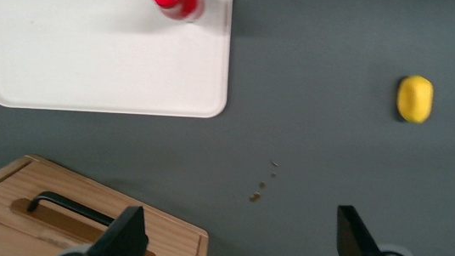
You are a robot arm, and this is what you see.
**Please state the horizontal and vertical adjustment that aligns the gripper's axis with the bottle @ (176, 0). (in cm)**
The move is 7.8 cm to the left and 13.3 cm up.

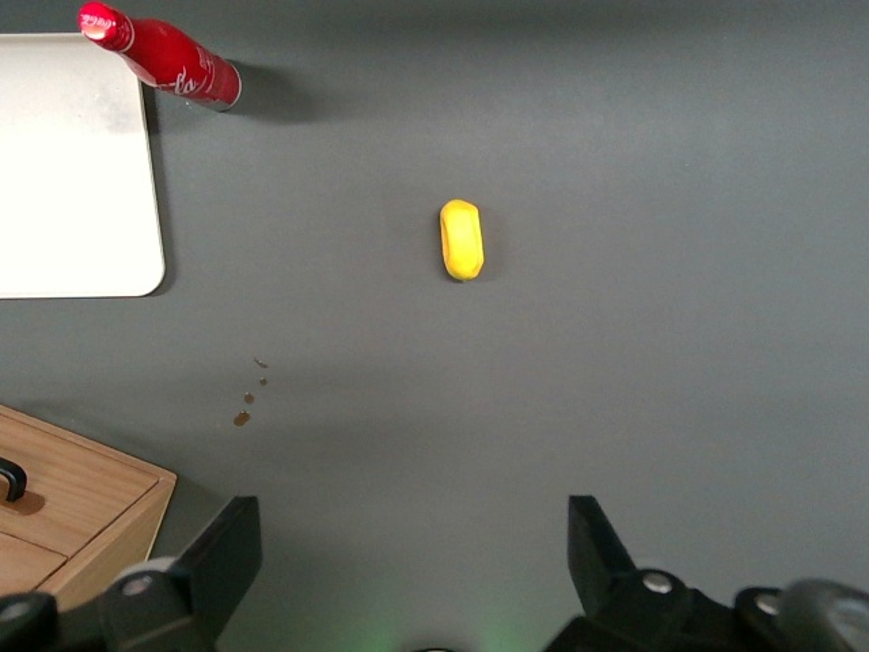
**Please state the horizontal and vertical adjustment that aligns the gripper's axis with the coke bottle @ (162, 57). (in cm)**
The move is 21.3 cm to the left and 23.2 cm up.

